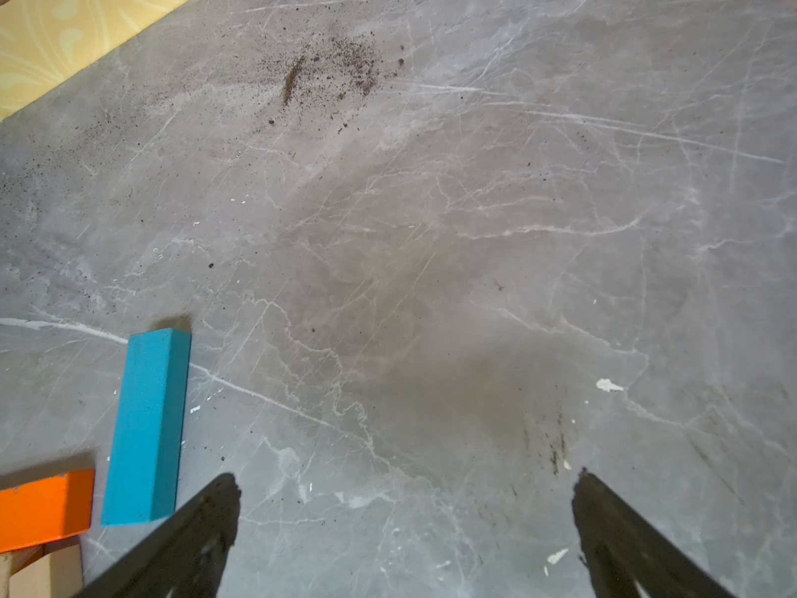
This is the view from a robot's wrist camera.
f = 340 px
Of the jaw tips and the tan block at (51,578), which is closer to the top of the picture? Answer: The jaw tips.
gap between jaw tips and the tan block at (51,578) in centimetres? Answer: 20.6 centimetres.
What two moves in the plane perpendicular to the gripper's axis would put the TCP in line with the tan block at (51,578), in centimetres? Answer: 17.6 centimetres left / 10.3 centimetres down.
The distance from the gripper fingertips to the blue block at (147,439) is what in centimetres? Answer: 15.4 centimetres.
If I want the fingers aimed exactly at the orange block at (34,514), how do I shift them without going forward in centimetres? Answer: 19.6 centimetres left / 8.6 centimetres down.
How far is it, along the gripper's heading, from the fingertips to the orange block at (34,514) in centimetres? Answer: 4.9 centimetres.
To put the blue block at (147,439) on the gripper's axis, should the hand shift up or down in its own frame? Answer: Down.
